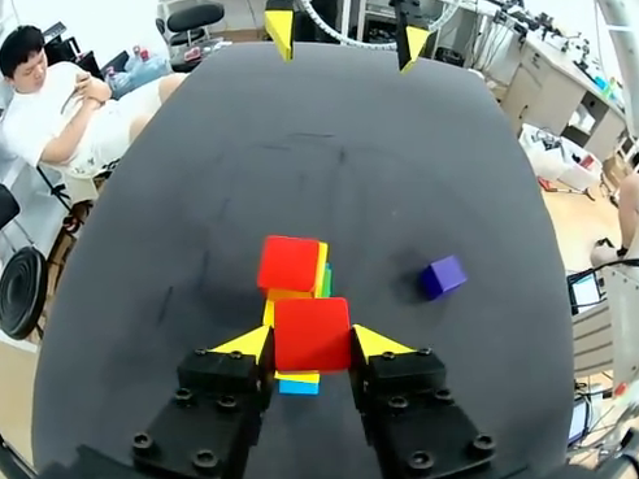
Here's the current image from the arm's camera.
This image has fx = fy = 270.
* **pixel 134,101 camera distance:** 0.828 m
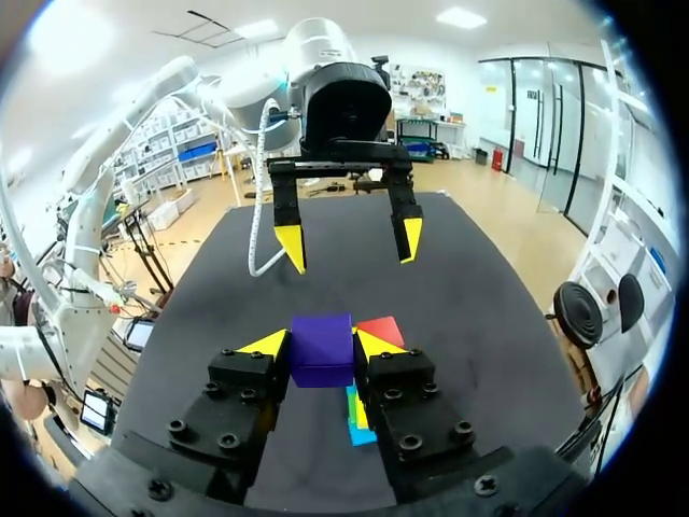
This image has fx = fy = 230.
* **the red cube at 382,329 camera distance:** 0.161 m
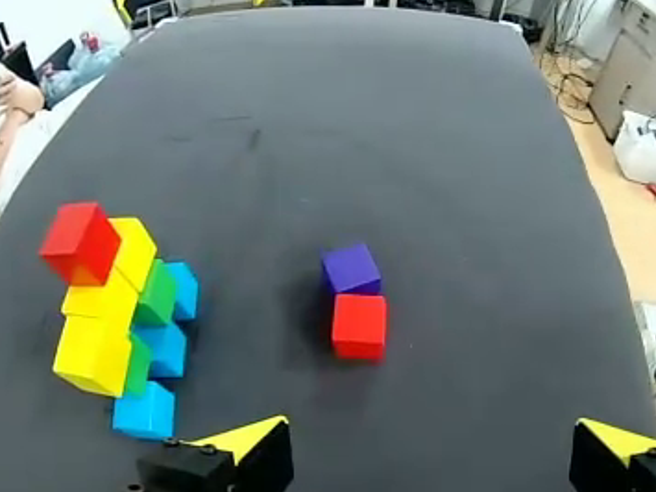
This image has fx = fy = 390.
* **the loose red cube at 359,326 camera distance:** 0.221 m
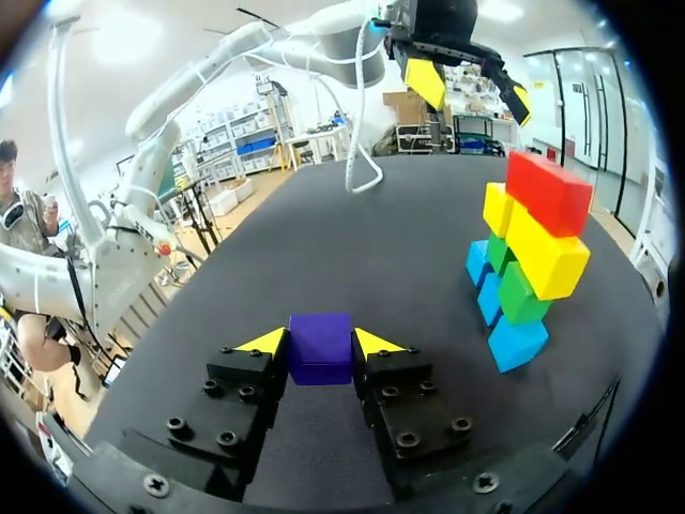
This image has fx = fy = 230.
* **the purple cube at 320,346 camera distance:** 0.098 m
